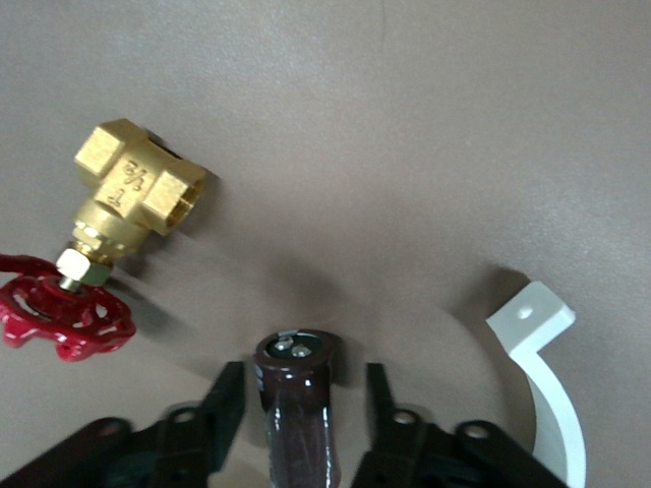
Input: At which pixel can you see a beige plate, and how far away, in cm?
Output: I don't see a beige plate.
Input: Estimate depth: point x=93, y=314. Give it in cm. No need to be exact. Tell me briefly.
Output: The depth is 13 centimeters.
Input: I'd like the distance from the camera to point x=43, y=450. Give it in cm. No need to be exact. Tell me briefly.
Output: About 18 centimeters.
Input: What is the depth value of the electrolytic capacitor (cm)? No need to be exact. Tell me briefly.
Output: The electrolytic capacitor sits about 14 centimeters away.
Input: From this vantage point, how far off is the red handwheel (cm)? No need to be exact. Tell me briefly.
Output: Depth: 13 centimeters.
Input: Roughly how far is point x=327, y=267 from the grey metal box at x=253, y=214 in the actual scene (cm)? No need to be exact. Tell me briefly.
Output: I can't spot any grey metal box.
